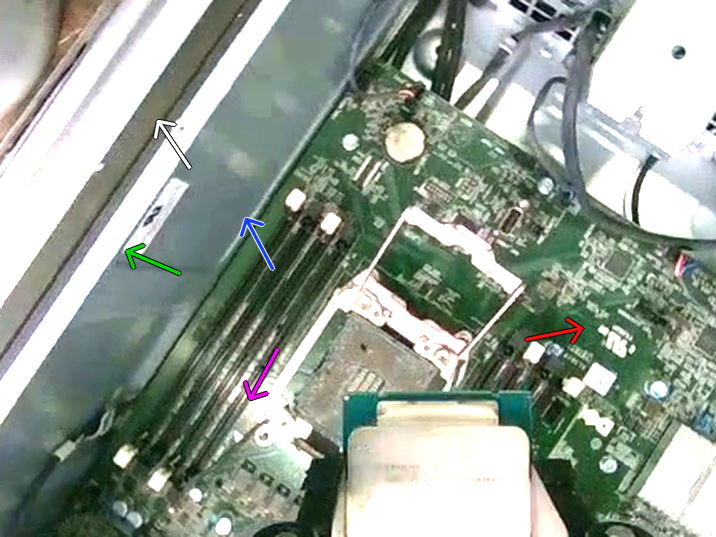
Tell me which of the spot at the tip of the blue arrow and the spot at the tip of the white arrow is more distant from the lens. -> The farther one is the spot at the tip of the blue arrow.
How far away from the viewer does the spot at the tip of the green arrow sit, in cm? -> Maybe 22.7 cm.
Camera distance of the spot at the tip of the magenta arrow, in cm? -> Its depth is about 33.6 cm.
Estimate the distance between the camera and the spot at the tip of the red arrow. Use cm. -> Somewhere near 32.4 cm.
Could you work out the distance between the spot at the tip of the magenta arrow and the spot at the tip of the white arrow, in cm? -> I get 18.1 cm.
